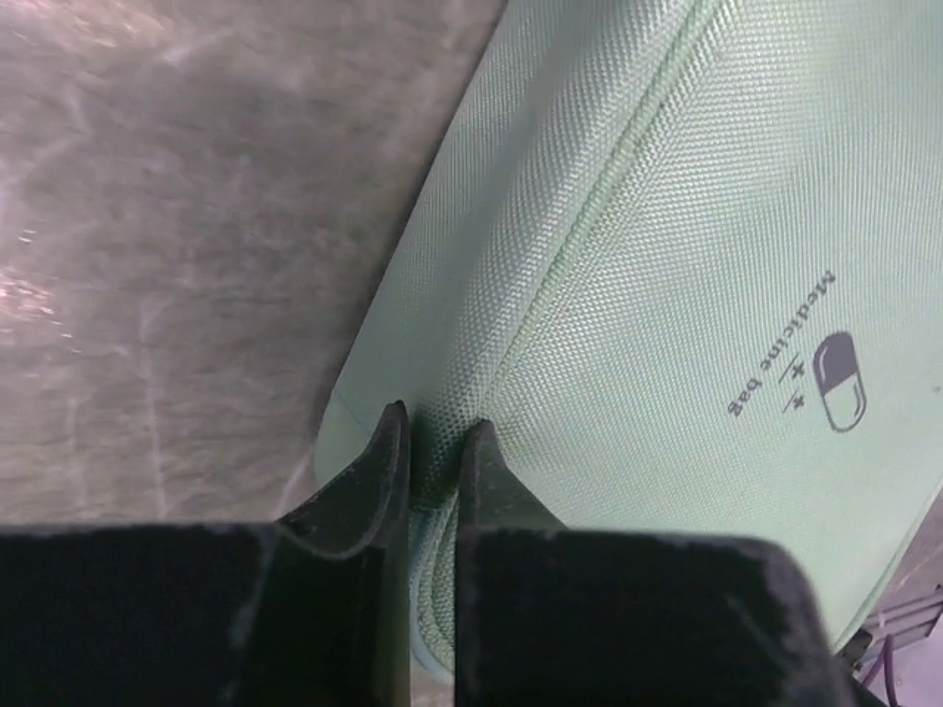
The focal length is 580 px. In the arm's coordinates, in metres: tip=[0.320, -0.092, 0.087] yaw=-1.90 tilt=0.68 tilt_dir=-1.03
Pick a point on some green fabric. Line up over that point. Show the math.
Green fabric: pixel (679, 192)
Spot straight below the gripper: (376, 355)
Error right in the picture ≈ 0.056 m
Error up in the picture ≈ 0.058 m
Picture right, in the arm's axes = (cos(yaw), sin(yaw)) = (cos(-1.90), sin(-1.90)) = (-0.323, -0.946)
Picture up, in the arm's axes = (-sin(yaw), cos(yaw)) = (0.946, -0.323)
Move = error right × picture right + error up × picture up = 0.056 × (-0.323, -0.946) + 0.058 × (0.946, -0.323) = (0.037, -0.072) m
Goal = tip + move = (0.320, -0.092) + (0.037, -0.072) = (0.357, -0.164) m
Distance to move = √(0.037² + (-0.072)²) = 0.081 m
Lined up before the move (within 0.02 m)? 0.081 ≥ 0.02, so no
